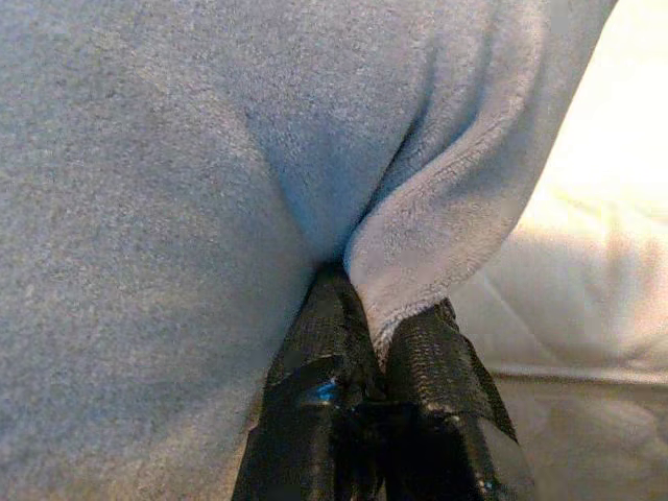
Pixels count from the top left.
Please determine how far apart point x=239, y=354 and point x=219, y=142 are.
(1) 2 centimetres (2) 4 centimetres
-> 2
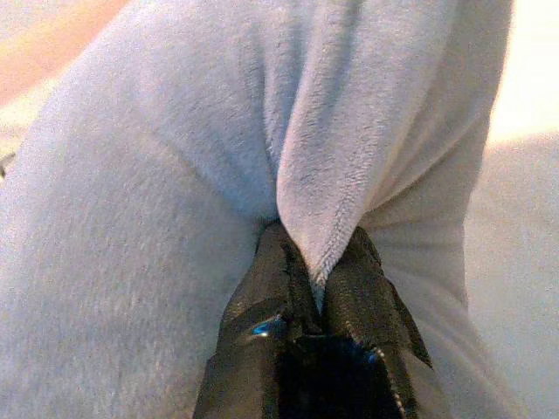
Please determine how far apart point x=284, y=174 and point x=230, y=109 are. A rough figure will do.
-> 2 centimetres
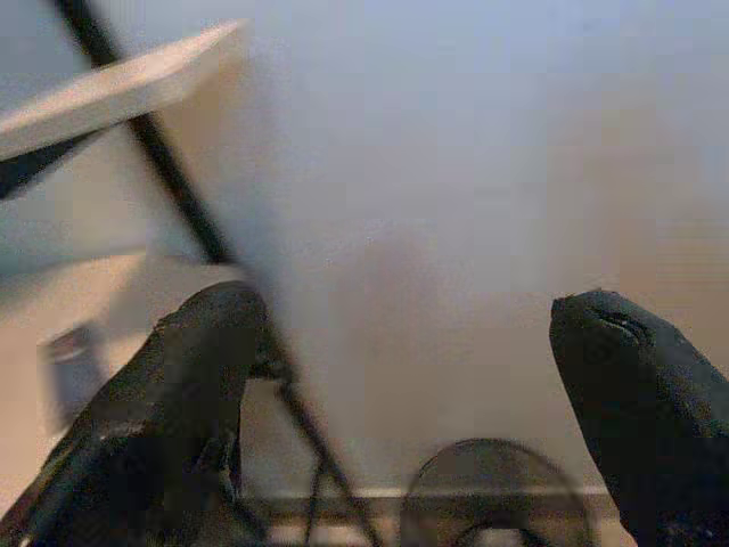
Please determine how far apart point x=150, y=177 and point x=378, y=84 are.
(1) 26 centimetres (2) 51 centimetres (3) 13 centimetres
-> 1
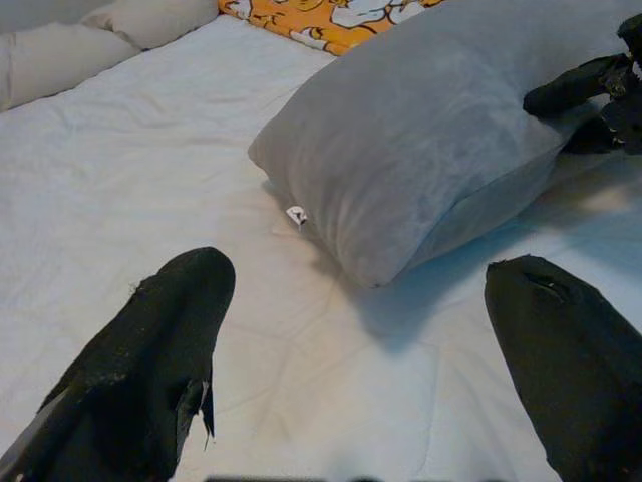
Please determine how far apart point x=190, y=195 and point x=324, y=97 are.
(1) 38 centimetres (2) 19 centimetres (3) 27 centimetres
-> 3
